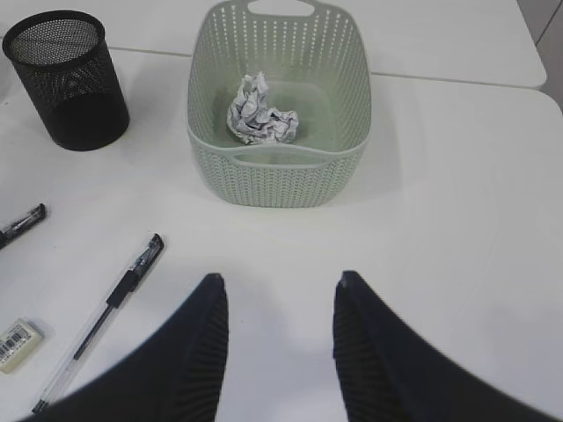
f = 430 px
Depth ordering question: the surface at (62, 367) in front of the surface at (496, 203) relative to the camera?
yes
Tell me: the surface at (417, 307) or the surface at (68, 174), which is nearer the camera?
the surface at (417, 307)
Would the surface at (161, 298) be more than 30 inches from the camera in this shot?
no
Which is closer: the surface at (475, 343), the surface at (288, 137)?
the surface at (475, 343)
